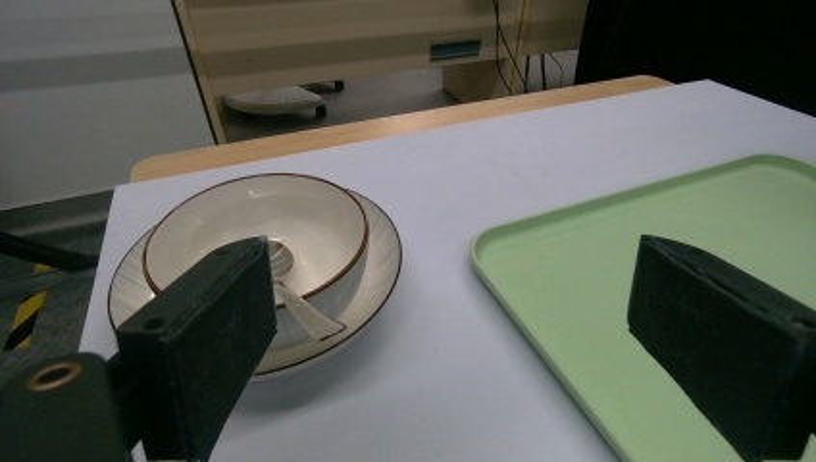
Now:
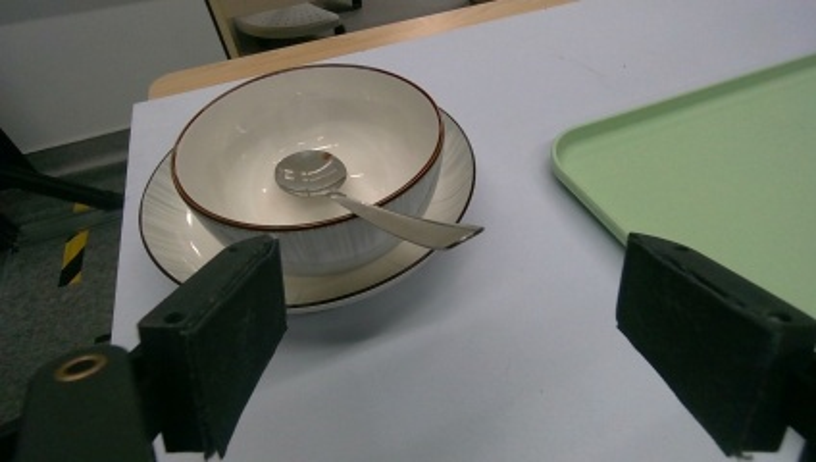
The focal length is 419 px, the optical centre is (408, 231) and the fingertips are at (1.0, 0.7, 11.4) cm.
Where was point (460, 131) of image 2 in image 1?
[393, 229]
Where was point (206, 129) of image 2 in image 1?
[178, 223]
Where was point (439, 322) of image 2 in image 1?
[362, 393]
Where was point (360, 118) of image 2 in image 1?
[308, 216]
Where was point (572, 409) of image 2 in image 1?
out of view
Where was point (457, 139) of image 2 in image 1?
[389, 237]
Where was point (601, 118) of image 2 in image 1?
[515, 220]
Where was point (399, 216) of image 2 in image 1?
[312, 310]
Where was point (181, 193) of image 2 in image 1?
[146, 276]
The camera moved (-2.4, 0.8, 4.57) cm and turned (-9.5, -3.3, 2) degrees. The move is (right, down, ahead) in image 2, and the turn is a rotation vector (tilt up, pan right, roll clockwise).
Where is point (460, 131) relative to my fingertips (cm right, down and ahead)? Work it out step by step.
Match in image 1: (393, 229)
Lens distortion: small
Corrected for the turn = (393, 229) rotated by (9.5, 3.3, -2) degrees = (416, 159)
Parallax in x = 416 − 460 = -44 px
Pixels from centre = 416 − 408 = 8 px
Depth = (focal length × move right − pixels from centre × move ahead) / parallax = (419 × (-2.4) − 8 × 4.57) / (-44) = (-1005.6 − 36.56) / (-44) = -1042.16 / (-44) = 23.7 cm
Right of the camera = (x − centre x) × depth / focal length = (460 − 408) × 23.7 / 419 = 2.9 cm
Down from the camera = (y − centre y) × depth / focal length = (131 − 231) × 23.7 / 419 = -5.7 cm
Offset = (right, down, depth) − fingertips = (2.9, -5.7, 23.7) − (1.0, 0.7, 11.4) = (1.9, -6.4, 12.3) cm
Is that point where the fingertips would close? no
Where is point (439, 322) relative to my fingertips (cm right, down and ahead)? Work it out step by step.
Match in image 1: (362, 393)
Lens distortion: small
Corrected for the turn = (362, 393) rotated by (9.5, 3.3, -2) degrees = (392, 318)
Parallax in x = 392 − 439 = -47 px
Pixels from centre = 392 − 408 = -16 px
Depth = (focal length × move right − pixels from centre × move ahead) / parallax = (419 × (-2.4) − (-16) × 4.57) / (-47) = (-1005.6 − (-73.12)) / (-47) = -932.48 / (-47) = 19.8 cm
Right of the camera = (x − centre x) × depth / focal length = (439 − 408) × 19.8 / 419 = 1.5 cm
Down from the camera = (y − centre y) × depth / focal length = (322 − 231) × 19.8 / 419 = 4.3 cm
Offset = (right, down, depth) − fingertips = (1.5, 4.3, 19.8) − (1.0, 0.7, 11.4) = (0.5, 3.6, 8.4) cm
Is that point where the fingertips would close? no
